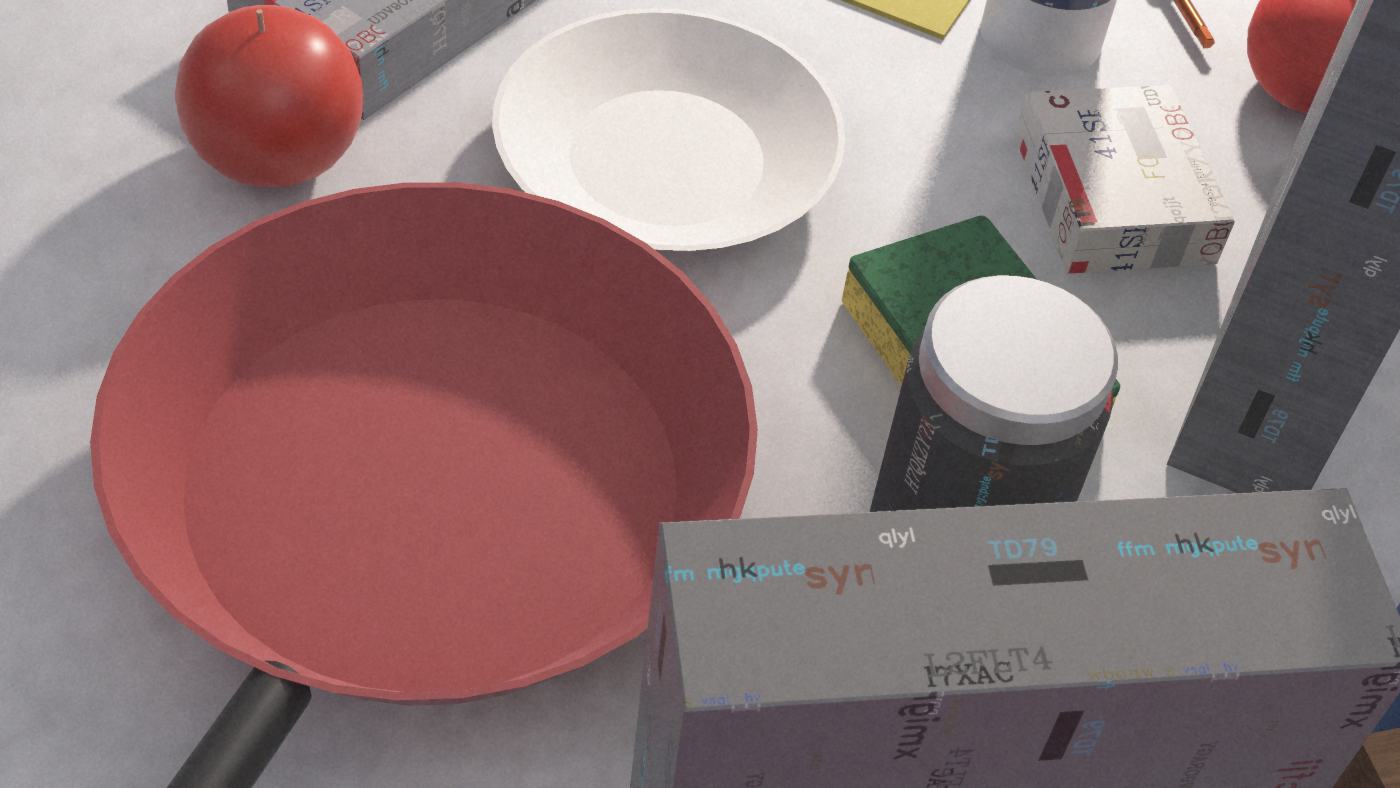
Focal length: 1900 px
Given the plate at <670, 127> and pixel <172, 467>, the farther one from the lens is the plate at <670, 127>.
In this photo, of pixel <1079, 736> and the pan at <413, 449>, the more distant one is the pan at <413, 449>.
The box at <1122, 179> appears at a camera distance of 829 millimeters.
When pixel <1201, 386> and the jar at <999, 400> are compared by distance to the camera, the closer is the jar at <999, 400>.
The estimated depth of pixel <959, 281> from the camera is 783 millimeters.
The depth of pixel <1109, 265> is 828 millimeters.
The plate at <670, 127> and pixel <1079, 736> sit about 413 millimeters from each other.
The distance from the pan at <413, 449> to pixel <1201, 386> is 303 millimeters.
